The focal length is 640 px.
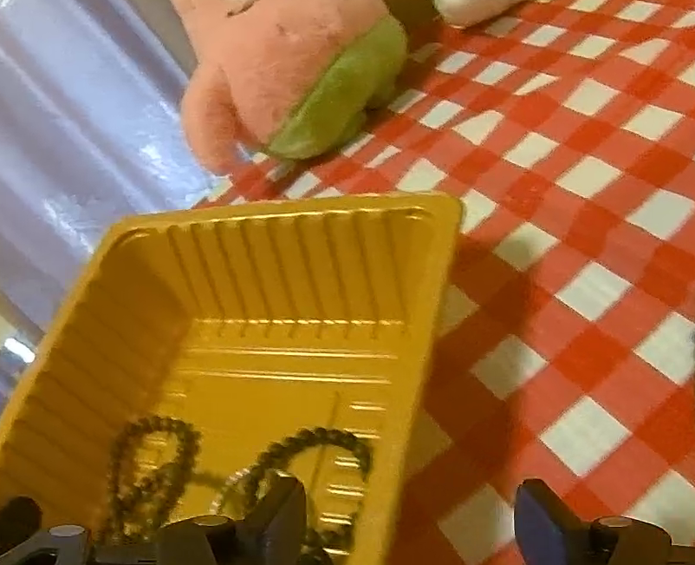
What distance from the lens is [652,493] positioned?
0.21m

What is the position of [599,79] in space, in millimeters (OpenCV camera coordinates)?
(162, -136, 389)

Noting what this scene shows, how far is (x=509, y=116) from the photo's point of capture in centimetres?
41.7

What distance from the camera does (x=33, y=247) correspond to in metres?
1.40

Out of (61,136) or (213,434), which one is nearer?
(213,434)

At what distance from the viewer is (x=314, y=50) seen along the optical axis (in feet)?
1.51

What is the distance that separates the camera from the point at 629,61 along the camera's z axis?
0.38 m

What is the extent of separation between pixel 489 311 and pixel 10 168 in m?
1.32

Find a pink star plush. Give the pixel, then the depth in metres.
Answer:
(282, 41), 0.456 metres

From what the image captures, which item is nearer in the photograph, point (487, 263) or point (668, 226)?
point (668, 226)

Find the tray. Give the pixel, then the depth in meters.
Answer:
(237, 292), 0.376 meters

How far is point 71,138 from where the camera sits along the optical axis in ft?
4.43

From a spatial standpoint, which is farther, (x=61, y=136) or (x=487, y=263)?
(x=61, y=136)

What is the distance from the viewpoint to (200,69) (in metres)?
0.48

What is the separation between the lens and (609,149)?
34.5 centimetres

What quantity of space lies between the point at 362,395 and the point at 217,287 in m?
0.12

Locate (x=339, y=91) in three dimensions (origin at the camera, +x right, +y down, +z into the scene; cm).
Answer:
(-0.8, -14.7, 48.7)

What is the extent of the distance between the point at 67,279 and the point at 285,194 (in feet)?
3.69

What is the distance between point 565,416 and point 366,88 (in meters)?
0.34
